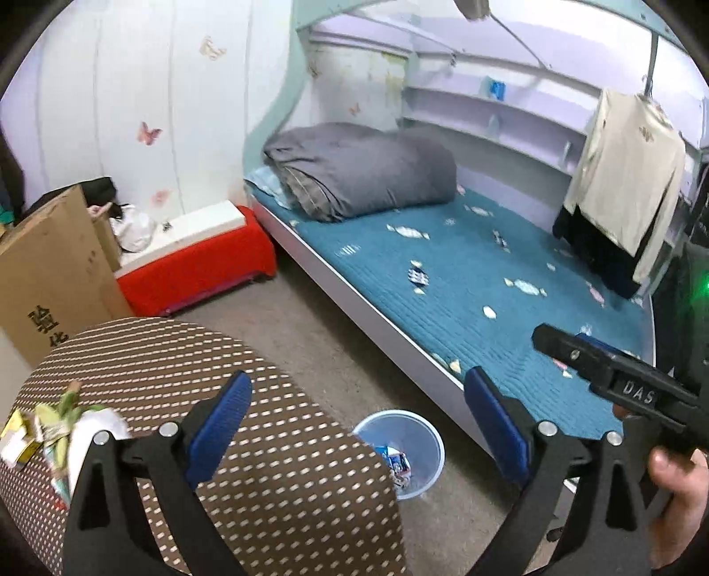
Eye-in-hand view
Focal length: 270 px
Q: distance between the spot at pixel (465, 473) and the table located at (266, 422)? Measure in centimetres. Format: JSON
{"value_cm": 86.2}

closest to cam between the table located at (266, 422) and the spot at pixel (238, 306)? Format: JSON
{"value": "table located at (266, 422)"}

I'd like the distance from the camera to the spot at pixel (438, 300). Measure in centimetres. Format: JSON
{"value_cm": 76.4}

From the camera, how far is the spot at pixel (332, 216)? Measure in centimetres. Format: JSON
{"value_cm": 103.0}

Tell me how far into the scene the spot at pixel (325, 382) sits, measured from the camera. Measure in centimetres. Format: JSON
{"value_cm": 101.1}

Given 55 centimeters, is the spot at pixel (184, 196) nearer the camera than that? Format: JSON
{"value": false}

